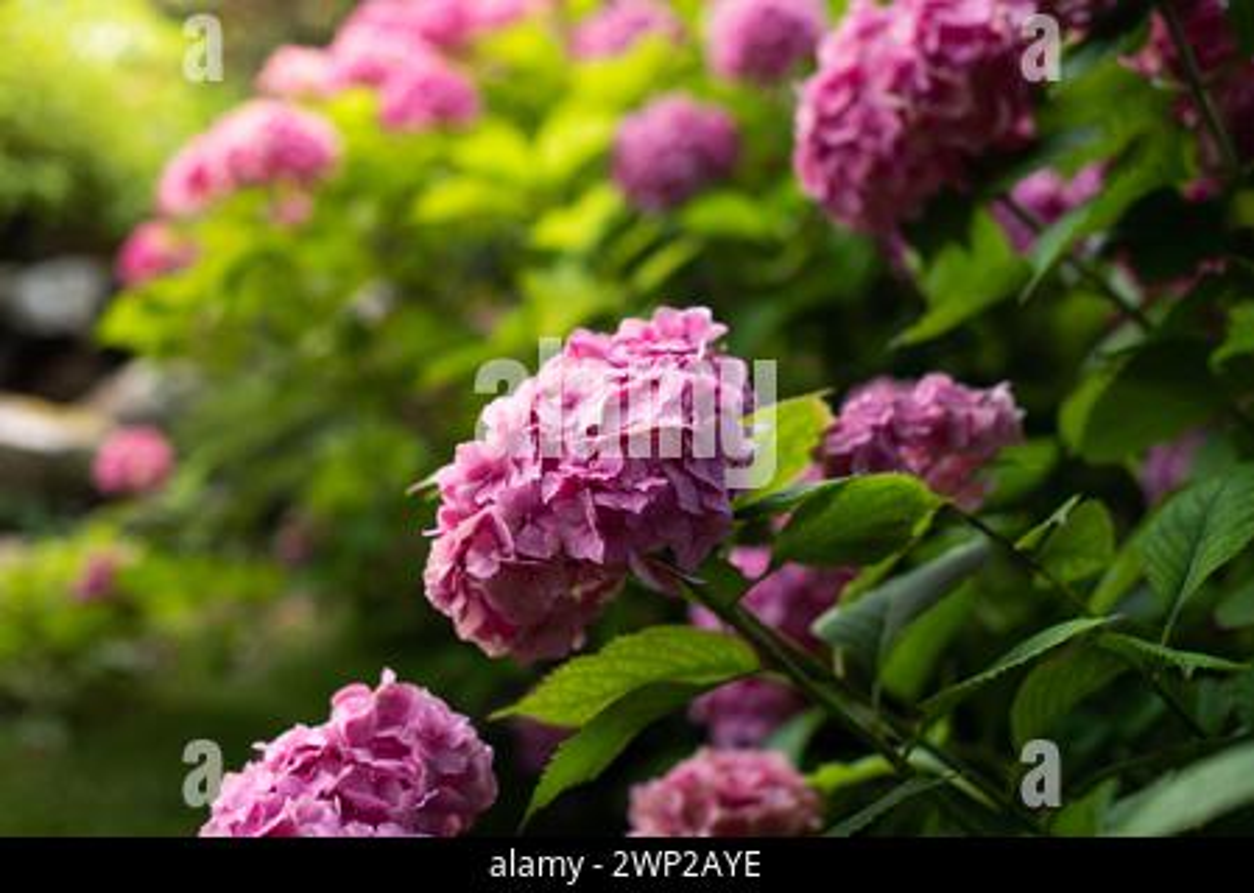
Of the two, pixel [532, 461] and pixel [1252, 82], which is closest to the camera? Pixel [532, 461].
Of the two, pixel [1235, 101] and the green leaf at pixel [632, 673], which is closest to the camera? The green leaf at pixel [632, 673].
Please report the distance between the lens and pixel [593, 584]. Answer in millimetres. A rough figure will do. 988 millimetres.
